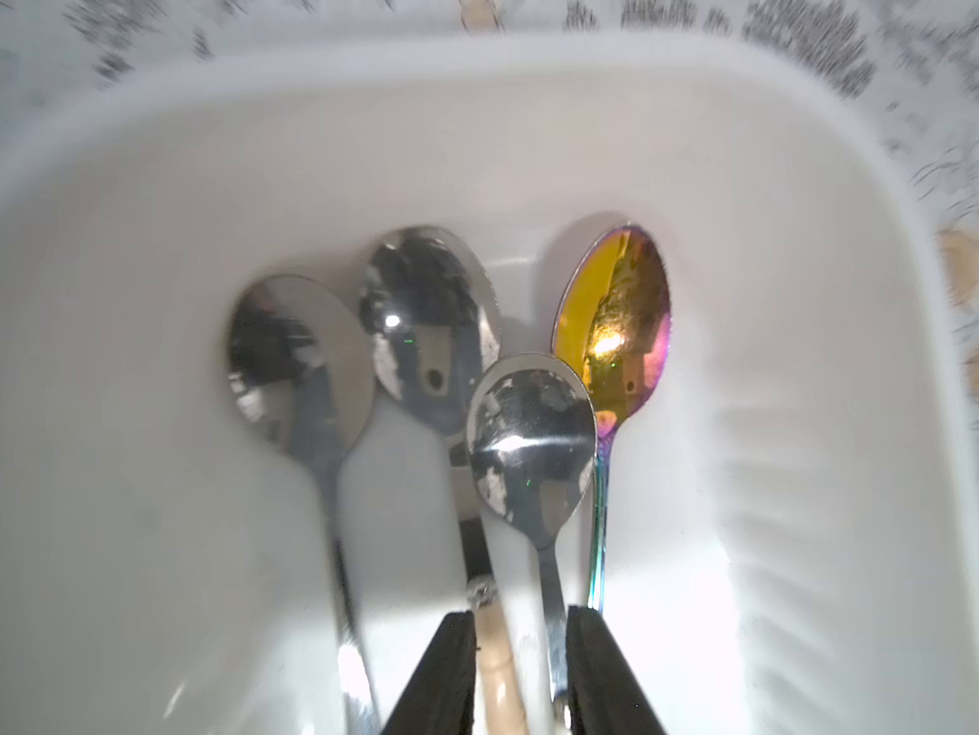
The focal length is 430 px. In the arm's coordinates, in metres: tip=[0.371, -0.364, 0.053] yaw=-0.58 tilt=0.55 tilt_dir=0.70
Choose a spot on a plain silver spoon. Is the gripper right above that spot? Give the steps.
Plain silver spoon: at (530, 425)
Where the gripper would land: (497, 574)
Gap right in the picture ≈ 0.006 m
Gap up in the picture ≈ 0.042 m
Picture right, in the arm's axes = (cos(yaw), sin(yaw)) = (cos(-0.58), sin(-0.58)) = (0.836, -0.548)
Picture up, in the arm's axes = (-sin(yaw), cos(yaw)) = (0.548, 0.836)
Move = gap right × picture right + gap up × picture up = 0.006 × (0.836, -0.548) + 0.042 × (0.548, 0.836) = (0.028, 0.032) m
Target = tip + move = (0.371, -0.364) + (0.028, 0.032) = (0.399, -0.332) m
Length of the move = √(0.028² + 0.032²) = 0.043 m
Lined up (within 0.02 m)? 0.043 ≥ 0.02, so no
